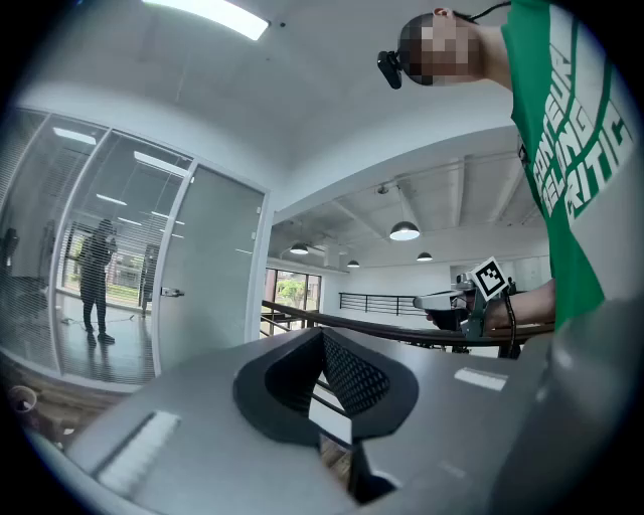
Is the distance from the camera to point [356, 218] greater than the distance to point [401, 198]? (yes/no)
Yes.
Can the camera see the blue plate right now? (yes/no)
No.
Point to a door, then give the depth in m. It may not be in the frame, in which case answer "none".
[206, 271], 1.23 metres
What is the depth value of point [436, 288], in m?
4.98 metres.
